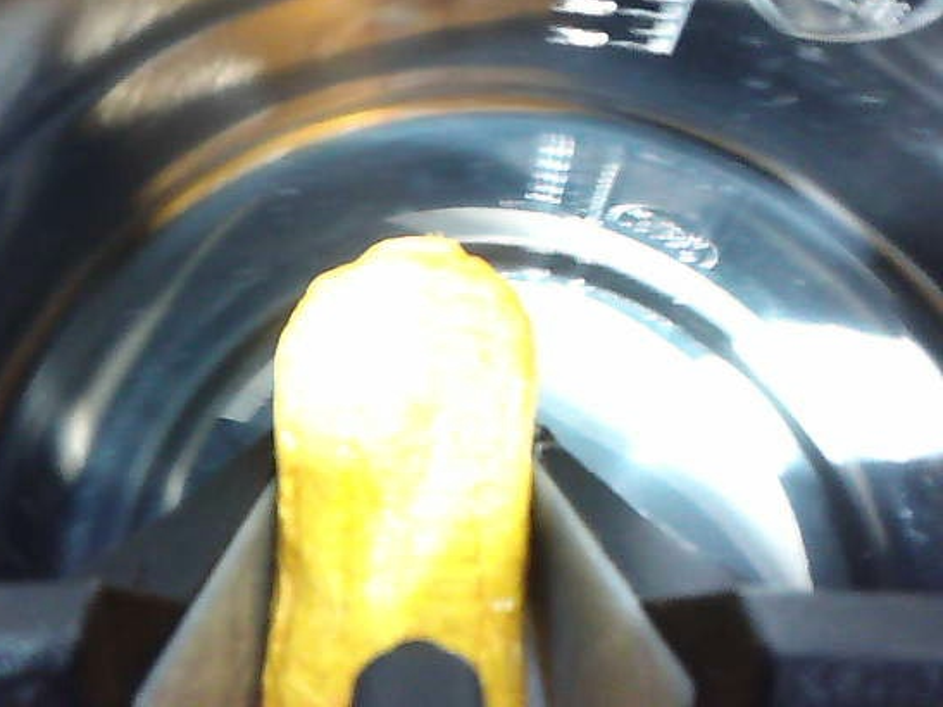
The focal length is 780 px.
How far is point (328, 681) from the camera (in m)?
0.091
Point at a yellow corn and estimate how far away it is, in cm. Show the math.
Pixel: (404, 397)
Edges: (396, 645), (410, 238)
Apparent size = √((410 - 396)² + (645 - 238)²) = 407 px
Real size ≈ 5.1 cm
Distance = focal length × real size / apparent size = 780 × 5.1 / 407 = 9.8 cm
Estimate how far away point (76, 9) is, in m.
0.100
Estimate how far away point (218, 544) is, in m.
0.082
